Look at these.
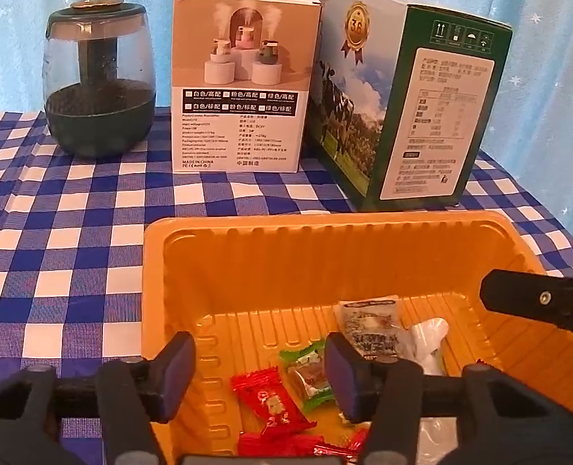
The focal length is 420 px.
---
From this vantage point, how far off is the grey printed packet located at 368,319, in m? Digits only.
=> 0.271
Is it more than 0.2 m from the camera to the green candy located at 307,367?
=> yep
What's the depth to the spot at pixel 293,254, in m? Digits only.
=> 0.276
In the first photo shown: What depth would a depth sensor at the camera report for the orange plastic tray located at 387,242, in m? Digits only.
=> 0.291
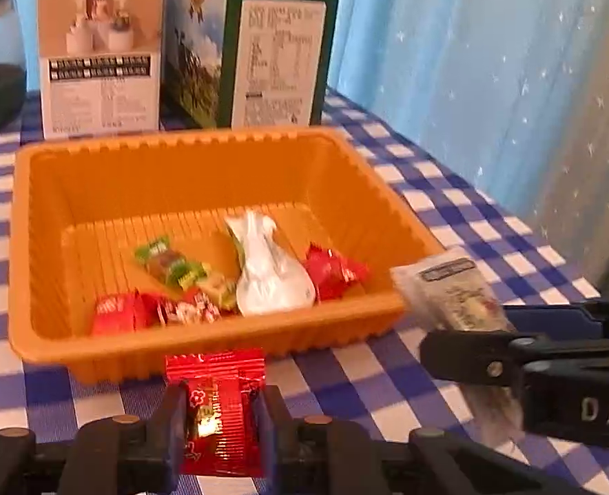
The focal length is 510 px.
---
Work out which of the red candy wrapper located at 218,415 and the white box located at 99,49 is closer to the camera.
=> red candy wrapper
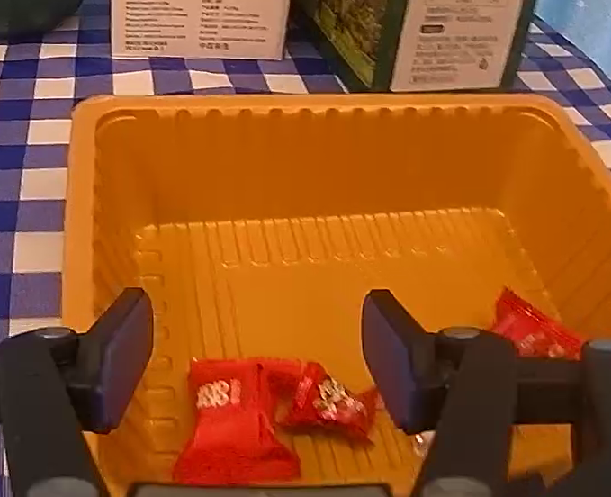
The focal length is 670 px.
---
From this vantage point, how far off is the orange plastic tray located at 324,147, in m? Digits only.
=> 0.350
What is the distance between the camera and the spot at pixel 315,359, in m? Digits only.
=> 0.312
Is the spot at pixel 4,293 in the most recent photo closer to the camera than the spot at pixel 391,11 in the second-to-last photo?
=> yep
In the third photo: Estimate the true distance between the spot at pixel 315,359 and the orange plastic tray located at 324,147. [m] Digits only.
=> 0.112
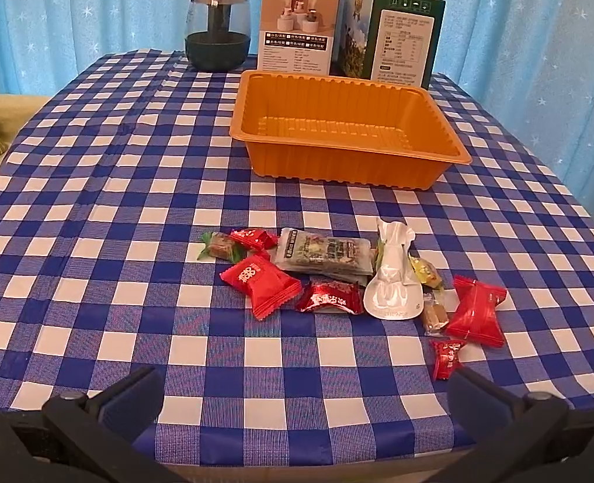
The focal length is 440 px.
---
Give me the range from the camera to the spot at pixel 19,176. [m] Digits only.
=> 0.466
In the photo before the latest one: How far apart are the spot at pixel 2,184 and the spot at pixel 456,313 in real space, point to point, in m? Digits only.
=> 0.260
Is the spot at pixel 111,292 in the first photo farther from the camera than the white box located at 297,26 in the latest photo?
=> nope
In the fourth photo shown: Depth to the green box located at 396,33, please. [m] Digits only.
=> 0.650
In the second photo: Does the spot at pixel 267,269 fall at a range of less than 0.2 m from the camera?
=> nope
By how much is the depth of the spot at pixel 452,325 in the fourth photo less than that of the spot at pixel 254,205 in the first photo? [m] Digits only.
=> 0.053
